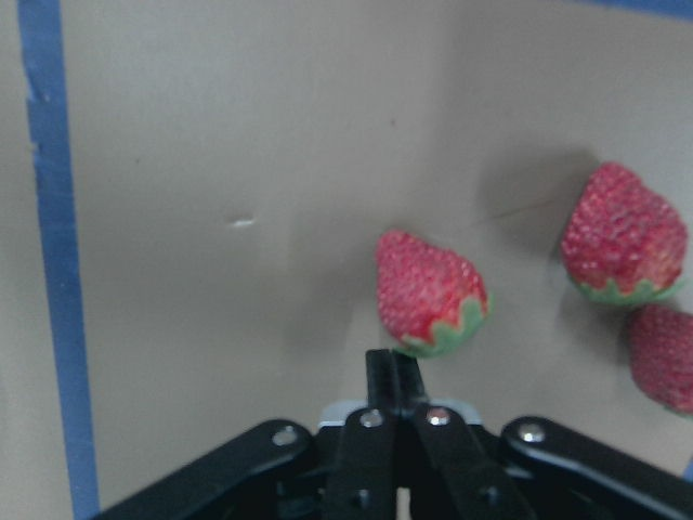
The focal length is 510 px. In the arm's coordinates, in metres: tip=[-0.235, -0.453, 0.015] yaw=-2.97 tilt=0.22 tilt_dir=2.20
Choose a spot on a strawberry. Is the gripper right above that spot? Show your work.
Strawberry: pixel (434, 303)
Where the gripper would land: (391, 381)
Gap right in the image: about 0.008 m
Gap up in the image: about 0.035 m
Image right, in the arm's axes = (cos(yaw), sin(yaw)) = (cos(-2.97), sin(-2.97)) = (-0.985, -0.171)
Image up, in the arm's axes = (-sin(yaw), cos(yaw)) = (0.171, -0.985)
Move = gap right * image right + gap up * image up = 0.008 * (-0.985, -0.171) + 0.035 * (0.171, -0.985) = (-0.002, -0.036) m
Target = tip + move = (-0.235, -0.453) + (-0.002, -0.036) = (-0.237, -0.489) m
Length of the move = sqrt((-0.002)^2 + (-0.036)^2) = 0.036 m
Lined up (within 0.02 m)? 0.036 >= 0.02, so no
